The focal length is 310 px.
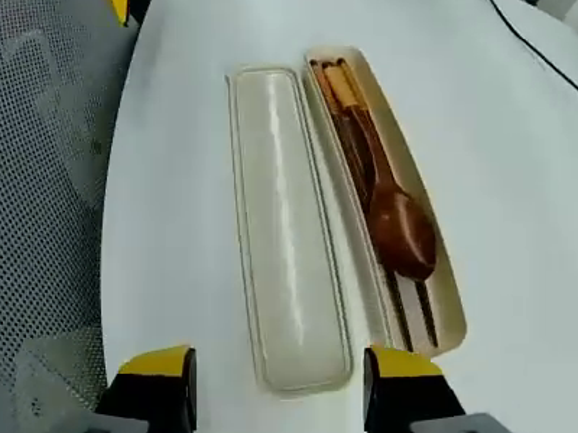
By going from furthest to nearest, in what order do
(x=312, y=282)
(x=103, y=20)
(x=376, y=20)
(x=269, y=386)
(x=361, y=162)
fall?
(x=376, y=20) > (x=103, y=20) > (x=361, y=162) > (x=312, y=282) > (x=269, y=386)

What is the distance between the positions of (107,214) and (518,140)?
373 millimetres

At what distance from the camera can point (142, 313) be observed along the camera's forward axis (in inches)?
6.44

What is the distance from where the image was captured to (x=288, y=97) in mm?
231

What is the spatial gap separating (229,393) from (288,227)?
0.107 metres

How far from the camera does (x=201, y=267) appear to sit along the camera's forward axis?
17.7 cm

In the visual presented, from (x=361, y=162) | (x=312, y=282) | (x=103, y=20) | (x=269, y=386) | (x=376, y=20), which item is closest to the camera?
(x=269, y=386)

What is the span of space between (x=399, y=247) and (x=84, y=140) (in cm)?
24.9

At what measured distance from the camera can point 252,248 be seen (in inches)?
7.24

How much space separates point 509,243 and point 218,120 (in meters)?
0.249

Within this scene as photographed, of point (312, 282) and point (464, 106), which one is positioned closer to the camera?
point (312, 282)

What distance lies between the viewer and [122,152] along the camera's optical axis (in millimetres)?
203

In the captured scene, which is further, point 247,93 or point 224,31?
point 224,31

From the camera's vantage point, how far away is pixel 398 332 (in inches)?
6.44

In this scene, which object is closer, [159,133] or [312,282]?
[312,282]

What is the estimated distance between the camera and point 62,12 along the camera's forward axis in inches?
6.64

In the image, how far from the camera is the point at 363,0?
30.7 cm

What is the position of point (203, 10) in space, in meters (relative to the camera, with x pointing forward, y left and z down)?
(0.277, 0.093, -0.232)

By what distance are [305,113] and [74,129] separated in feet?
0.621

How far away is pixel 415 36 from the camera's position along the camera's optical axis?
0.935ft

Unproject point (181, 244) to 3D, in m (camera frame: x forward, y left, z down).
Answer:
(0.182, 0.067, 0.018)

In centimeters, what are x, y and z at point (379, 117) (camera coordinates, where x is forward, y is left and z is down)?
(21.3, -6.8, -7.3)

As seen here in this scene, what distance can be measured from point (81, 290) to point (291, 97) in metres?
0.218
